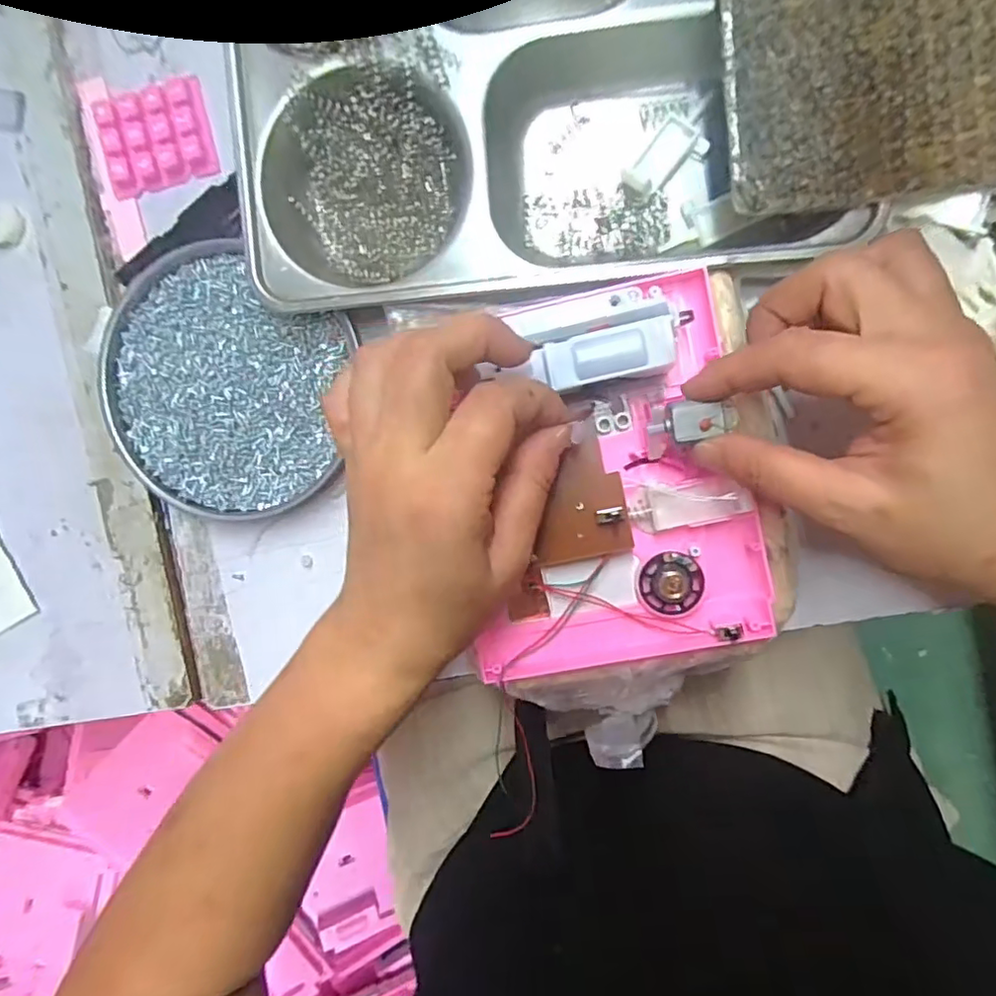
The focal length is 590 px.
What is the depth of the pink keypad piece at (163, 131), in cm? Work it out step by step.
Endpoints: (101, 152), (210, 122)
Physical size ≈ 5.9 cm
Size in the image = sqrt((210 - 101)^2 + (152 - 122)^2) = 113 px
Depth = focal length * physical size / size in the image = 590 * 5.9 / 113 = 30.8 cm
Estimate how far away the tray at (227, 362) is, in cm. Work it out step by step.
Endpoints: (227, 238), (227, 520)
Physical size ≈ 14.4 cm
Size in the image = 520 - 238 = 282 px
Depth = focal length * physical size / size in the image = 590 * 14.4 / 282 = 30.1 cm
